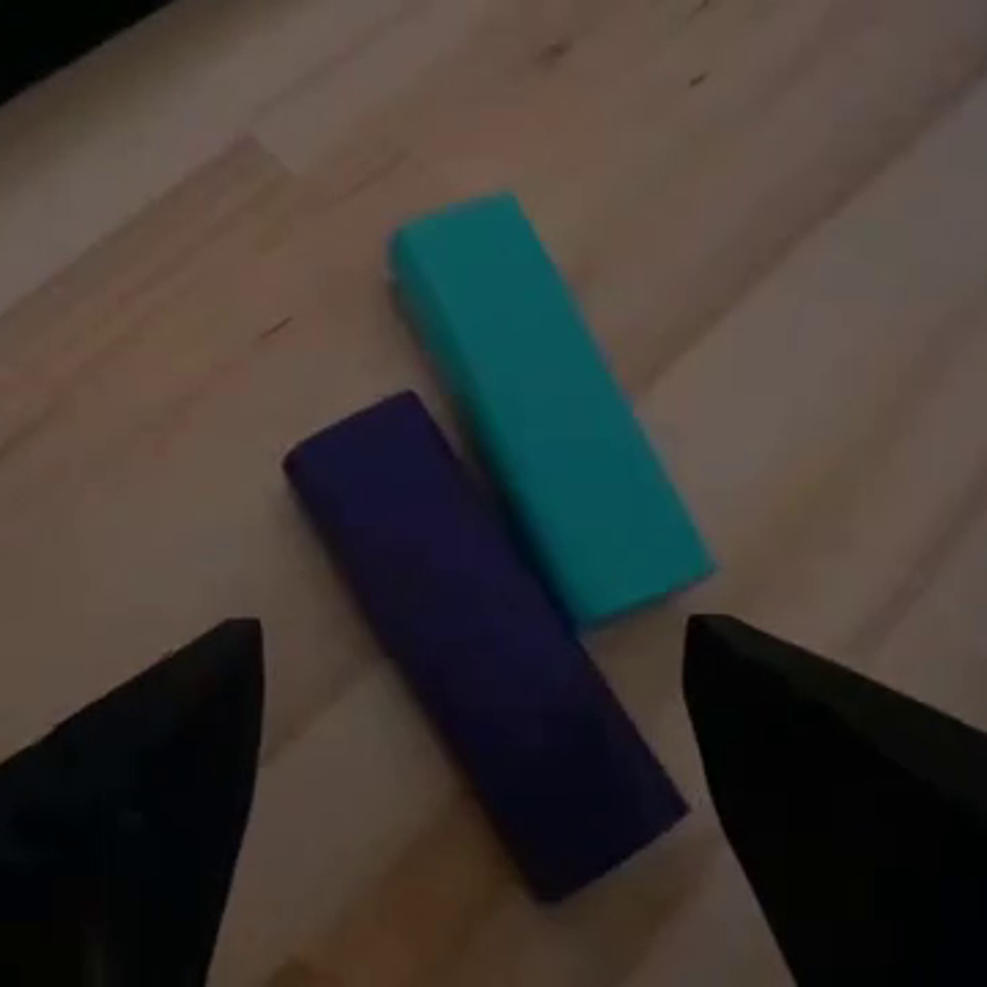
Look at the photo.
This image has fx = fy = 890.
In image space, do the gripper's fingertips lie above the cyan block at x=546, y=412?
no
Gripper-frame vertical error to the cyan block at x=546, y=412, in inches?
up: 0.8 inches
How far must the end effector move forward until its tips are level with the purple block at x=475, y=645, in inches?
approximately 0.5 inches
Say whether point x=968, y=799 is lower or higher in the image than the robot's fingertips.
lower
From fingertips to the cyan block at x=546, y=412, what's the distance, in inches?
approximately 1.7 inches
